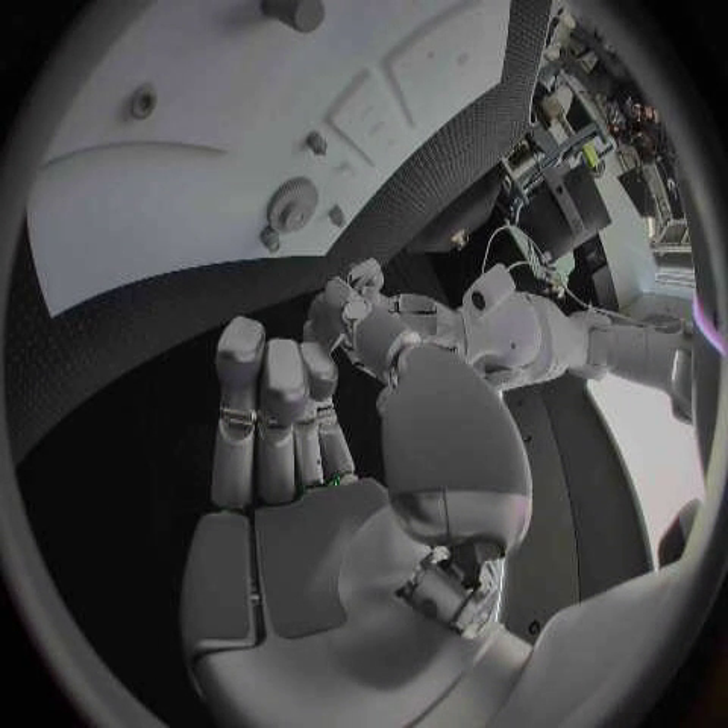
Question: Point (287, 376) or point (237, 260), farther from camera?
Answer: Point (237, 260).

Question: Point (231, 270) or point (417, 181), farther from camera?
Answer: Point (417, 181).

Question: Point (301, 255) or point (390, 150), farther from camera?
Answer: Point (301, 255).

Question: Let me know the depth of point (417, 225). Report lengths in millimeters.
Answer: Roughly 551 mm.

